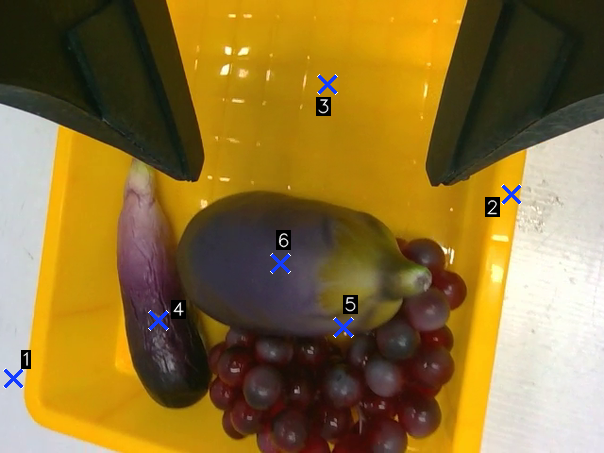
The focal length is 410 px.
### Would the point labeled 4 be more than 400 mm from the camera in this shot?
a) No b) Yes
a

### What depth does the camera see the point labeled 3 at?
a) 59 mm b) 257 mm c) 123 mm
b

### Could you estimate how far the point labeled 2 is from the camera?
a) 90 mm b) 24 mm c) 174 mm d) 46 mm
c

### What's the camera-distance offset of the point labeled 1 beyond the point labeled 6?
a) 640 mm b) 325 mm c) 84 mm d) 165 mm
d

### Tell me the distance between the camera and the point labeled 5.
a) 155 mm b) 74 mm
a

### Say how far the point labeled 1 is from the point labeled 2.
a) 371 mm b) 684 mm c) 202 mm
a

